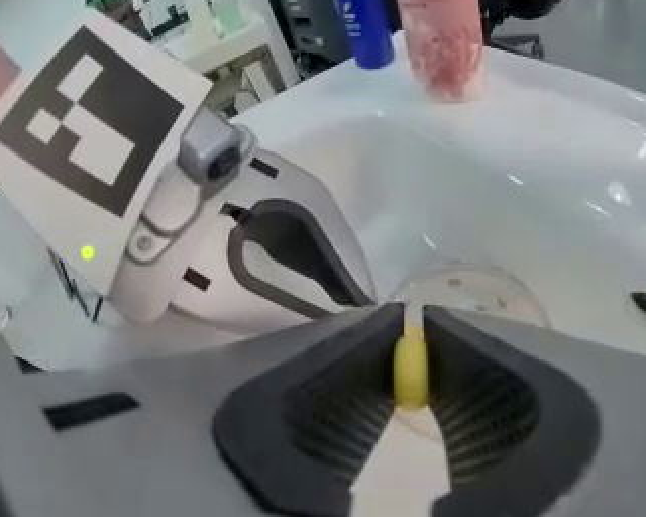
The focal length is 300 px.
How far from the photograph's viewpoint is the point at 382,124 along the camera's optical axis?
0.223m

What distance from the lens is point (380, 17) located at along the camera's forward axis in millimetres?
225

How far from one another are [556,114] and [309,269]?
192mm

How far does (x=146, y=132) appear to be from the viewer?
111 mm

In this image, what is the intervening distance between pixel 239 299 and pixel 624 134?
0.237 m

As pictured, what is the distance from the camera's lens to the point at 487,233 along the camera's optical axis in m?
0.186

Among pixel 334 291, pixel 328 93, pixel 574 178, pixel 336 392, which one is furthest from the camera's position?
pixel 328 93

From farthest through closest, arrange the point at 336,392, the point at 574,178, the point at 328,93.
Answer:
the point at 328,93, the point at 574,178, the point at 336,392

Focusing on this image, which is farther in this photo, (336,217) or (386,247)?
(386,247)

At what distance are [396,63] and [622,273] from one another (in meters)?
0.270

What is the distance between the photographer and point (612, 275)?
112 millimetres

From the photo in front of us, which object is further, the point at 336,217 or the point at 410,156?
the point at 410,156

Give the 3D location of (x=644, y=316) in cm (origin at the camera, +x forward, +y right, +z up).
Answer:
(10.4, 15.2, -4.4)

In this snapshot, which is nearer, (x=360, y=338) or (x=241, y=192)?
(x=360, y=338)

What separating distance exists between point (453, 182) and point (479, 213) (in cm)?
2.9

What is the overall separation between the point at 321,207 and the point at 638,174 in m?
0.181

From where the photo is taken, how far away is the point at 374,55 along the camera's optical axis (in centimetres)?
25.5

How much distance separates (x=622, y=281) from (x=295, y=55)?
1677 mm

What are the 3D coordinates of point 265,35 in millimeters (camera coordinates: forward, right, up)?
(583, -163, 486)

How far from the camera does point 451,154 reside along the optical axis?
17.8cm

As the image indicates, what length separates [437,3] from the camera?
132 millimetres

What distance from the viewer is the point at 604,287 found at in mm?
120

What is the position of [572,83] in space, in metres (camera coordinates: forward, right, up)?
(0.140, 0.173, 0.115)
